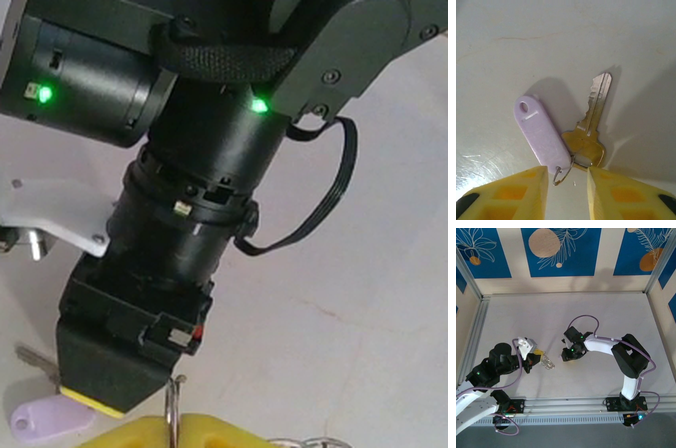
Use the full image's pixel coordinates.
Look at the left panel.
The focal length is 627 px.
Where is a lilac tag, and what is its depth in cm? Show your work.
Pixel: (53, 416)
Edges: (46, 398), (58, 438)
Span in the image = sqrt((58 - 46)^2 + (438 - 398)^2) = 42 px
Physical span: about 2.3 cm
Distance from the camera = focal length * physical span / span in the image = 627 * 2.3 / 42 = 34.3 cm
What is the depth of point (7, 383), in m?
0.36
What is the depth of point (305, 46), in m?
0.20
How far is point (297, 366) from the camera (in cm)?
39.4
